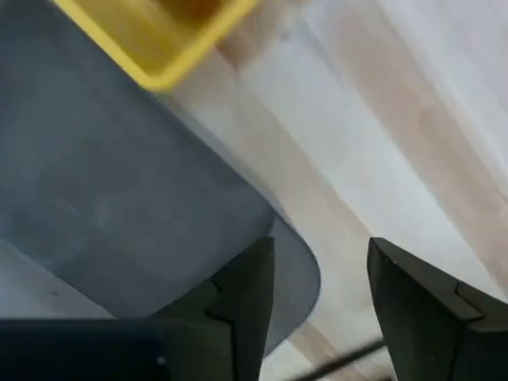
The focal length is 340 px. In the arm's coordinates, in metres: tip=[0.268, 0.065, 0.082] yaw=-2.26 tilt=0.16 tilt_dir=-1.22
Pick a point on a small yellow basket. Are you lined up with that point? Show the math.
Small yellow basket: at (157, 35)
Going straight down, the gripper lands at: (296, 187)
Gap right in the picture ≈ -0.071 m
Gap up in the picture ≈ 0.080 m
Picture right, in the arm's axes = (cos(yaw), sin(yaw)) = (cos(-2.26), sin(-2.26)) = (-0.636, -0.772)
Picture up, in the arm's axes = (-sin(yaw), cos(yaw)) = (0.772, -0.636)
Move = gap right × picture right + gap up × picture up = -0.071 × (-0.636, -0.772) + 0.080 × (0.772, -0.636) = (0.107, 0.004) m
Goal = tip + move = (0.268, 0.065) + (0.107, 0.004) = (0.375, 0.069) m
Length of the move = √(0.107² + 0.004²) = 0.107 m
Lined up (within 0.02 m)? 0.107 ≥ 0.02, so no
